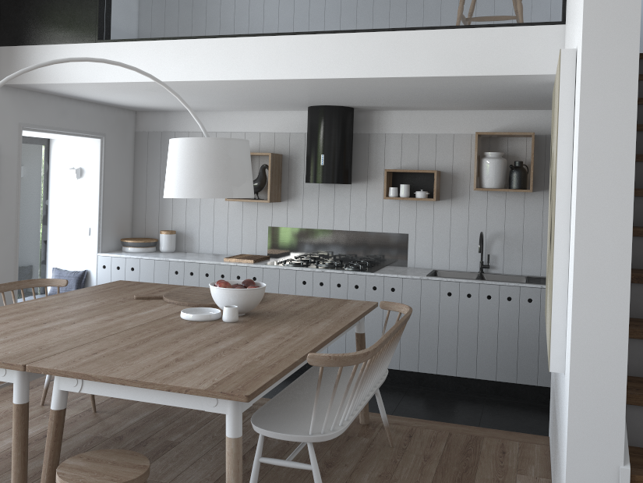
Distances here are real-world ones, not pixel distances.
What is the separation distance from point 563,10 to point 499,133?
5.81 ft

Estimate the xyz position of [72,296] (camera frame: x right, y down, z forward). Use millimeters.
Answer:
(-1514, 329, 4200)

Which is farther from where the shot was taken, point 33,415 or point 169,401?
point 33,415

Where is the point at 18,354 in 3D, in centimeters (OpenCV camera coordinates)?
(-123, 46, 283)

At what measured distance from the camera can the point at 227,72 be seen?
4544 mm

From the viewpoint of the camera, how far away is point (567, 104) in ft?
8.43

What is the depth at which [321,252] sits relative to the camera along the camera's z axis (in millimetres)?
6437

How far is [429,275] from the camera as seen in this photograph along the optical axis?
223 inches

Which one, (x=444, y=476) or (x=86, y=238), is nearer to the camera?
(x=444, y=476)

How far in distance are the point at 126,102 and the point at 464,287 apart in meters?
3.37

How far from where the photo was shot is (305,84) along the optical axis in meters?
4.65

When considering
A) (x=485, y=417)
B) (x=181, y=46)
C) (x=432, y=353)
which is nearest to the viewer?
(x=181, y=46)

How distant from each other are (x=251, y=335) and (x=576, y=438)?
1.54 meters

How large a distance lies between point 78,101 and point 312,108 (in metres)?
2.09

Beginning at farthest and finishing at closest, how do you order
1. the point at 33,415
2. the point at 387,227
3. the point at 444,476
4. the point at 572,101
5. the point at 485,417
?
the point at 387,227, the point at 485,417, the point at 33,415, the point at 444,476, the point at 572,101

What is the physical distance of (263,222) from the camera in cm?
659

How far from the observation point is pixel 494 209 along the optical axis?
594cm

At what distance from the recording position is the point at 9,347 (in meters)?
2.93

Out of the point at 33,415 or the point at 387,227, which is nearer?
the point at 33,415

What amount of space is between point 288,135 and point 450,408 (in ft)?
9.37

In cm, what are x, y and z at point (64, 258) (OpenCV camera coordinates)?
(-247, 16, 663)

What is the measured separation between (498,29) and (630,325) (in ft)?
6.49

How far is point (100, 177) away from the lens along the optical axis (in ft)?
21.2
